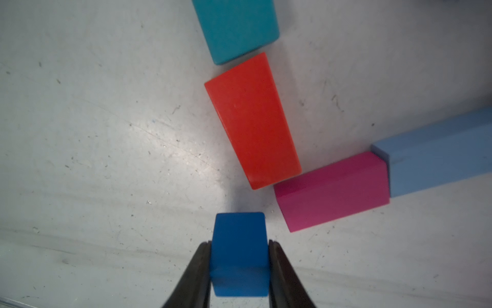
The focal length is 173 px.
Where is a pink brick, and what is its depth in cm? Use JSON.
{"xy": [333, 188], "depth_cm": 9.4}
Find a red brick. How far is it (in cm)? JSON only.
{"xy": [252, 120], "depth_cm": 8.1}
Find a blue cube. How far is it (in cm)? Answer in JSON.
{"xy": [239, 253], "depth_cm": 8.2}
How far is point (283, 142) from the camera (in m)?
0.084
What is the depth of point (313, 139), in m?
0.101
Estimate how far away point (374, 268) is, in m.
0.144
